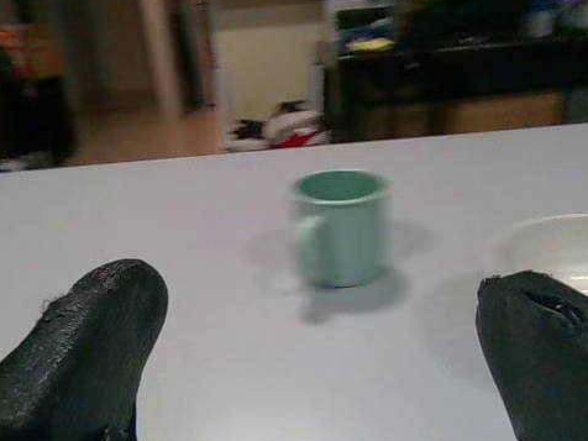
the mug seen at [340, 229] further than 50 centimeters from cam
=> No
How much farther from the camera is the surface at [346, 327] than the surface at [584, 367]? Tell me briefly.
=> By about 29.6 centimeters.
Looking at this photo, what's the depth of the surface at [557, 379]? Tell me briefly.
=> Approximately 7.5 centimeters.
Check: the surface at [198, 162] nearer than 200 centimeters to camera?
=> Yes
whether the surface at [256, 289] is farther from the viewer than the surface at [332, 386]
=> Yes
what is distance of the surface at [537, 323] to the camera
Tell me briefly.
=> Roughly 8.0 centimeters from the viewpoint.
Estimate the distance that separates the surface at [346, 327] and the mug seen at [340, 229]. Tell me briefly.
=> It comes to 7.6 centimeters.
